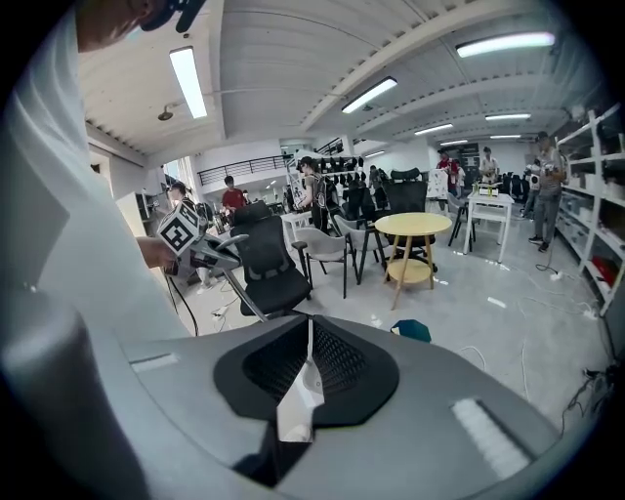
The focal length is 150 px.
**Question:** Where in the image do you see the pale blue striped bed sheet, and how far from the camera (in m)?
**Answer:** I don't see any pale blue striped bed sheet in this image.

